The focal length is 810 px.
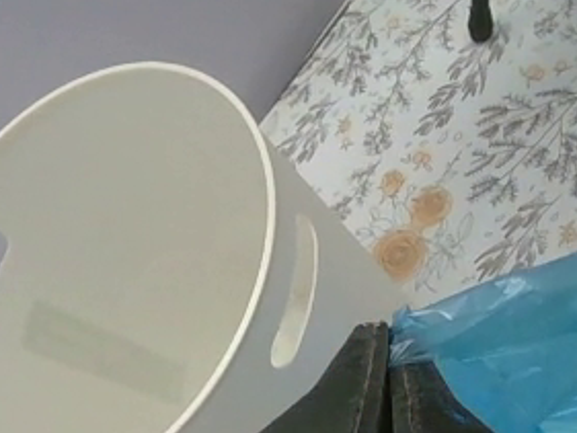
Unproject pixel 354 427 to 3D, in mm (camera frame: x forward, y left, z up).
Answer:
(94, -8, -25)

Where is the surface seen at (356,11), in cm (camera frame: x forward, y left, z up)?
(66.6, -5.7, 16.8)

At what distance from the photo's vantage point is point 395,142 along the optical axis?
0.589m

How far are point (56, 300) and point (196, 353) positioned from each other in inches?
4.41

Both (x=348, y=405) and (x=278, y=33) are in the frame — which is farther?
(x=278, y=33)

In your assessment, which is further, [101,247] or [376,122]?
[376,122]

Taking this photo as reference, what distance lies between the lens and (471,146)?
1.821 feet

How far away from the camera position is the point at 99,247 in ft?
1.475

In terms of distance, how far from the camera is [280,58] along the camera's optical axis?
2.205ft

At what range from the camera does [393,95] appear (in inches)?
23.99

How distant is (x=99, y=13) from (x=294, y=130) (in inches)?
6.57

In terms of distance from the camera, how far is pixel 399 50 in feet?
2.048

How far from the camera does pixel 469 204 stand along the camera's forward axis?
536 mm

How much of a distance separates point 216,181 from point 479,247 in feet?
0.620

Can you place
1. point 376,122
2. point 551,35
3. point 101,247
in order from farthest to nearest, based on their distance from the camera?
point 376,122, point 551,35, point 101,247

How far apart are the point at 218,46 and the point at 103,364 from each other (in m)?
0.277

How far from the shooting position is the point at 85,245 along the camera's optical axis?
0.444m

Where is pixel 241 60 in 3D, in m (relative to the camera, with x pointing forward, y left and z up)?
(0.655, 0.035, 0.123)

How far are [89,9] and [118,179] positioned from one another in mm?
182

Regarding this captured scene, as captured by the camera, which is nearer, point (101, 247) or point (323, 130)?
point (101, 247)

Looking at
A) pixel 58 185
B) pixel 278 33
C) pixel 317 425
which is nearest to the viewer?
pixel 317 425

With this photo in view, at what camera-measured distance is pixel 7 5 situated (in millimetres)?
524

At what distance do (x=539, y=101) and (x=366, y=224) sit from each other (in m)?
0.148
